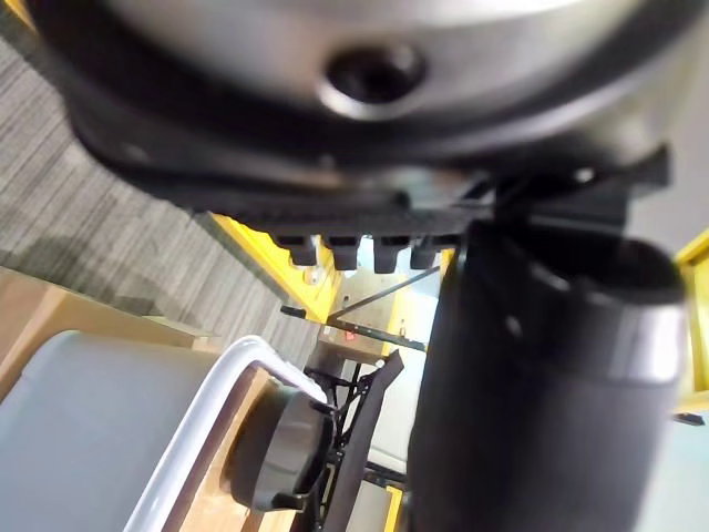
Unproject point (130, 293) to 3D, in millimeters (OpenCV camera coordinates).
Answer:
(-621, 3, 850)

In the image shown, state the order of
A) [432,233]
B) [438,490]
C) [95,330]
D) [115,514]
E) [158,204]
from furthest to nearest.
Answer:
[158,204] → [95,330] → [115,514] → [432,233] → [438,490]

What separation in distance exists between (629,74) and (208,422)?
44.2cm

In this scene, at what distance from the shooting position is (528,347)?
0.160 feet

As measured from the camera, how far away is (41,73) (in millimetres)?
588

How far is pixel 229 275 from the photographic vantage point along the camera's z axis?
3.915 ft

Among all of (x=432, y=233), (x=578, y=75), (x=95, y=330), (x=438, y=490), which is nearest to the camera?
(x=578, y=75)

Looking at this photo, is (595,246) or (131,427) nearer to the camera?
(595,246)

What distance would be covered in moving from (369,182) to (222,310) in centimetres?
127.4

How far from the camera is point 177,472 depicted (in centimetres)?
35.6

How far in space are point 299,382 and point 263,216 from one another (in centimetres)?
54.4

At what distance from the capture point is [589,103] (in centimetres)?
4.1

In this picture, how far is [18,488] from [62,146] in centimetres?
60.8

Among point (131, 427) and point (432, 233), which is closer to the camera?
point (432, 233)

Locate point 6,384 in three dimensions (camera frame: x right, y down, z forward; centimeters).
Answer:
(-53.4, 13.1, 47.4)

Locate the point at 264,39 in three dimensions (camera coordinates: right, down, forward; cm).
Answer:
(-1.3, -2.9, 3.8)

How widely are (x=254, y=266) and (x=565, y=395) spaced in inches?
54.05

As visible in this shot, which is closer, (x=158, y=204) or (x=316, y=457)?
(x=316, y=457)

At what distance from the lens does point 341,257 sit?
0.426ft

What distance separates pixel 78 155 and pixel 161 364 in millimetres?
558

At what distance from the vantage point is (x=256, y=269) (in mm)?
1341

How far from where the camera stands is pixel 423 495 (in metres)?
0.066

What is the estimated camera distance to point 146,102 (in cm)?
4.2
